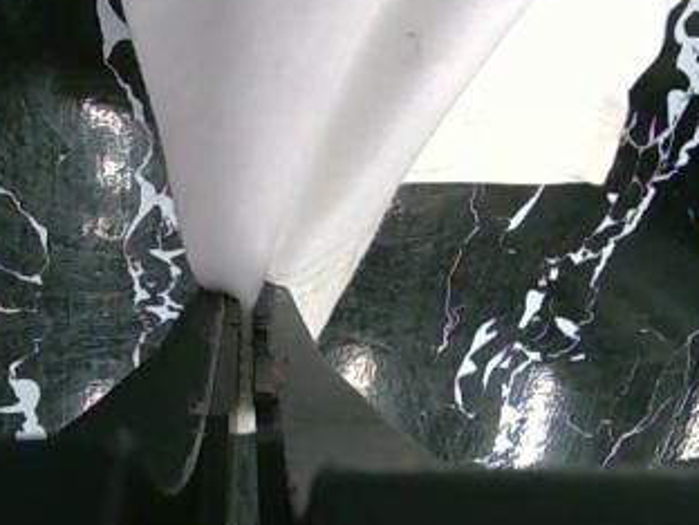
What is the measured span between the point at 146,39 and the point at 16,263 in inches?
3.02

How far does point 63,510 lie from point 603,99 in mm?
228

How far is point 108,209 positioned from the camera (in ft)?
0.676

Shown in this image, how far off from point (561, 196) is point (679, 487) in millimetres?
240

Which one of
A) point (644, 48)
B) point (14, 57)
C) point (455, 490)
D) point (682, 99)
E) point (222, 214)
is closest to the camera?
point (455, 490)

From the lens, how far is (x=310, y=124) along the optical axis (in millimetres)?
154

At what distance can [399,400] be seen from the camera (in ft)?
0.313

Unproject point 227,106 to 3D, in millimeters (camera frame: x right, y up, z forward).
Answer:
(-21, 27, 149)

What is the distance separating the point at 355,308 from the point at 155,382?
0.527ft

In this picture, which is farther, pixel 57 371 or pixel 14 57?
pixel 57 371

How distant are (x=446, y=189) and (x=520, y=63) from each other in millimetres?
41

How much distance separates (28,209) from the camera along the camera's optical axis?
0.197 m

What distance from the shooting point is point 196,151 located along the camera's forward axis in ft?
0.494

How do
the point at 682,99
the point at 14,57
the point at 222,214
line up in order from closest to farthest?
the point at 222,214, the point at 14,57, the point at 682,99

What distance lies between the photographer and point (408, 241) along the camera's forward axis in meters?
0.251

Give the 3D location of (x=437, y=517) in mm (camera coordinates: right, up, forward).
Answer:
(4, -12, 42)

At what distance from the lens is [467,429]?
305 mm

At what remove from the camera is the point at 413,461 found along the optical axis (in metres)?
0.081

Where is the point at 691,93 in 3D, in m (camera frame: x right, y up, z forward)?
(0.102, 0.051, 0.269)

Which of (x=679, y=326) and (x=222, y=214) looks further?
(x=679, y=326)

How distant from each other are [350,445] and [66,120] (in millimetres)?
135

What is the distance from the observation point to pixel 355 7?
0.157 metres

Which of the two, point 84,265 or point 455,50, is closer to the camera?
point 455,50
